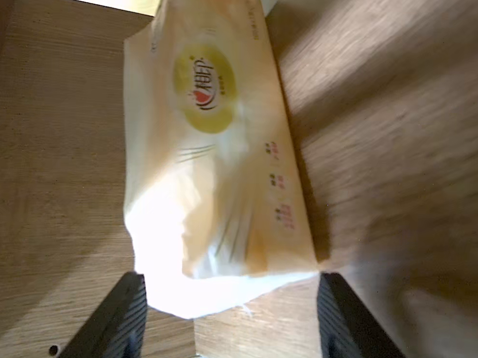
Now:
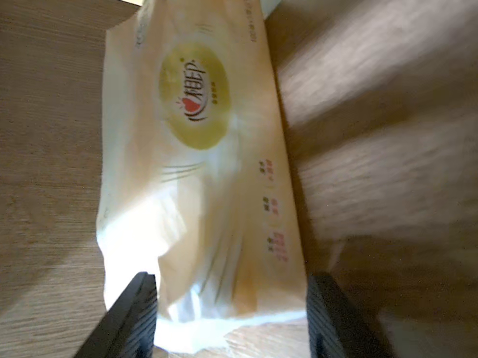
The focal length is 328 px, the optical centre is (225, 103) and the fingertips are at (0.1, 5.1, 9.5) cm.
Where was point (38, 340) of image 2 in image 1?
[77, 321]
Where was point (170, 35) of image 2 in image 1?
[180, 38]
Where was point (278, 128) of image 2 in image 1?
[281, 114]
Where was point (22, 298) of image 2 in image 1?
[61, 284]
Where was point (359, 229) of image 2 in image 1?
[350, 191]
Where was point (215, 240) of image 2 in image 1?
[228, 210]
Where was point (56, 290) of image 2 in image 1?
[90, 277]
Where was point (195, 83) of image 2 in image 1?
[204, 77]
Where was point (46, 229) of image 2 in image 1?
[80, 222]
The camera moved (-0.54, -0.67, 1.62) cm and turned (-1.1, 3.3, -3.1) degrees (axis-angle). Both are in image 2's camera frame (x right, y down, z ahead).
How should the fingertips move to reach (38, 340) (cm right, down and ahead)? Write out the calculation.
Match in image 1: (77, 321)
Lens distortion: small
Without the rotation = (77, 321) rotated by (1.1, -3.3, 3.1) degrees = (44, 309)
Disparity in y = 309 − 340 = -31 px
Pixels from centre = 309 − 103 = 206 px
Depth = (focal length × move down − pixels from centre × move ahead) / disparity = (328 × (-0.67) − 206 × 1.62) / (-31) = (-219.76 − 333.72) / (-31) = -553.48 / (-31) = 17.9 cm
Right of the camera ≈ -10.3 cm
Down from the camera ≈ 12.1 cm
Offset = (right, down, depth) − fingertips = (-10.3, 12.1, 17.9) − (0.1, 5.1, 9.5) = (-10.4, 7.0, 8.4) cm
Between the fingers? no
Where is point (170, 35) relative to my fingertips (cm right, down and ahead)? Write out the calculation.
Match in image 1: (180, 38)
Lens distortion: small
Without the rotation = (180, 38) rotated by (1.1, -3.3, 3.1) degrees = (164, 28)
Disparity in y = 28 − 35 = -7 px, too small to triangulate
Estimated depth ≈ 11.9 cm
Right of the camera ≈ -2.0 cm
Down from the camera ≈ -2.3 cm
Offset = (right, down, depth) − fingertips = (-2.0, -2.3, 11.9) − (0.1, 5.1, 9.5) = (-2.1, -7.4, 2.4) cm
Between the fingers? no
